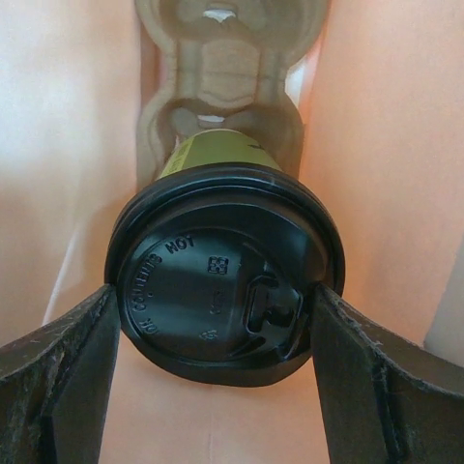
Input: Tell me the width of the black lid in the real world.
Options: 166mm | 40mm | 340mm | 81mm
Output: 81mm
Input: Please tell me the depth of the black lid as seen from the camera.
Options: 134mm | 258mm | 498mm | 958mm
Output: 134mm
